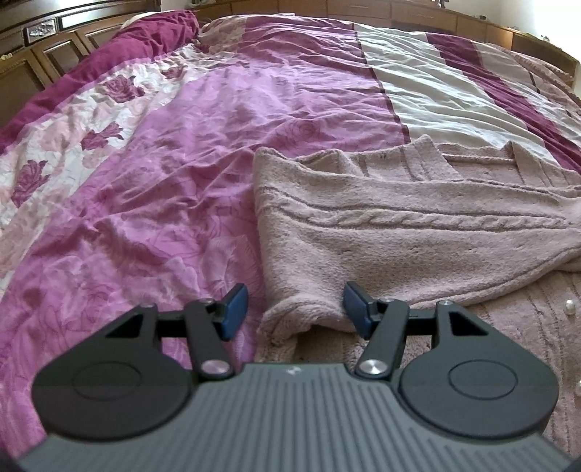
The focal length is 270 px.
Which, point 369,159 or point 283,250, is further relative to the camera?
point 369,159

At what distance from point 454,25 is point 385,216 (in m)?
2.595

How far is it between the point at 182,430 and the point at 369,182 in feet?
0.716

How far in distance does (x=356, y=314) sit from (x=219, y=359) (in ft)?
0.220

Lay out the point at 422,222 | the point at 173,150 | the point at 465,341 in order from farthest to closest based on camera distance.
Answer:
the point at 173,150, the point at 422,222, the point at 465,341

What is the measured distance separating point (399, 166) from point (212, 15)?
2.366m

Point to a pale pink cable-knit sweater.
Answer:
[399,232]

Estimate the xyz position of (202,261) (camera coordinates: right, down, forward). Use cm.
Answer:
(-6.6, 2.9, 18.4)

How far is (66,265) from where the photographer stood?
18.2cm

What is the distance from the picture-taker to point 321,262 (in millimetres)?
169

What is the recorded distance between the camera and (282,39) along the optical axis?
2.344 ft

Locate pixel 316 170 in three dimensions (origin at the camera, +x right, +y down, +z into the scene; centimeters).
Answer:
(2.0, -4.9, 25.3)

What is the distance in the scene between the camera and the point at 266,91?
44.2 centimetres

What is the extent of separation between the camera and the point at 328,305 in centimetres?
13.6

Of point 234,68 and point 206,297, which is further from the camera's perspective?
point 234,68

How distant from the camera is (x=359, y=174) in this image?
0.816 feet

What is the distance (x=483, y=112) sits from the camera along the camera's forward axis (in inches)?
14.97

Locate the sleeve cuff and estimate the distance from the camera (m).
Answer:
(301,312), 0.128 m

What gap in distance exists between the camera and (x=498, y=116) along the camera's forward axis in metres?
0.368
